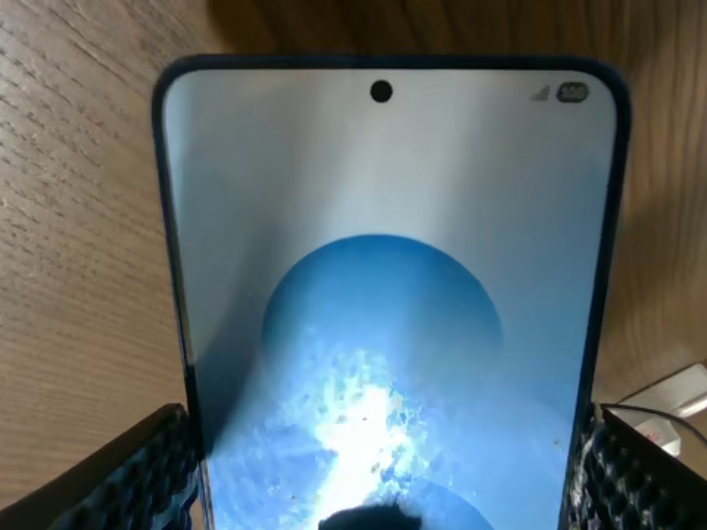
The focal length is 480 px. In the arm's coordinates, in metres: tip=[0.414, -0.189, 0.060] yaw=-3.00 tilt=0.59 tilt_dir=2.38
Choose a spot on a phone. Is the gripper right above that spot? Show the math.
Phone: pixel (386, 265)
Going straight down, the gripper lands at: (384, 434)
Gap right in the image ≈ 0.006 m
Gap up in the image ≈ 0.035 m
Image right, in the arm's axes = (cos(yaw), sin(yaw)) = (cos(-3.00), sin(-3.00)) = (-0.990, -0.141)
Image up, in the arm's axes = (-sin(yaw), cos(yaw)) = (0.141, -0.990)
Move = gap right × image right + gap up × image up = 0.006 × (-0.990, -0.141) + 0.035 × (0.141, -0.990) = (-0.001, -0.035) m
Target = tip + move = (0.414, -0.189) + (-0.001, -0.035) = (0.413, -0.224) m
Distance to move = √((-0.001)² + (-0.035)²) = 0.035 m
Lined up (within 0.02 m)? 0.035 ≥ 0.02, so no
